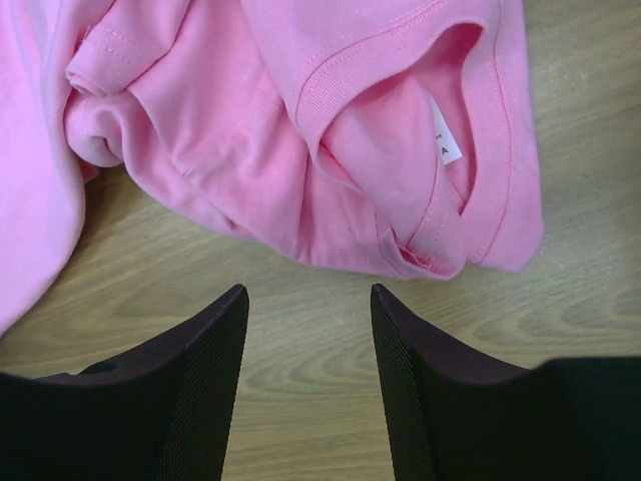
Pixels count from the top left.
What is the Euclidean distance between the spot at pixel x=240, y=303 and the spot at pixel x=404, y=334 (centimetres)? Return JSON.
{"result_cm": 6.2}
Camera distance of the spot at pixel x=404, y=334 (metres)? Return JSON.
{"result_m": 0.095}
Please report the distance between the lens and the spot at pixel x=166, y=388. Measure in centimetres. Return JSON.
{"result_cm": 7.3}
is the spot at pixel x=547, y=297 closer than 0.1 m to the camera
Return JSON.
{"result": false}
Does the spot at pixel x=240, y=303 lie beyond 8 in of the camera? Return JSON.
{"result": false}
